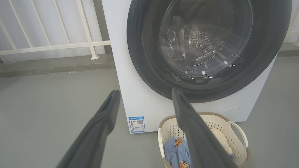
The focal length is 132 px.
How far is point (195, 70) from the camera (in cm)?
51.4
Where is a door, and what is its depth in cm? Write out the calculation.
Location: (144, 43)
Edge pixels: (126, 40), (283, 40)
Span in the image = 283 - 126 = 157 px
Actual span ~ 47.9 cm
Depth = focal length * actual span / span in the image = 132 * 47.9 / 157 = 40.3 cm
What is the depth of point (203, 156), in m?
0.06
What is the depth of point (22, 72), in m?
1.18
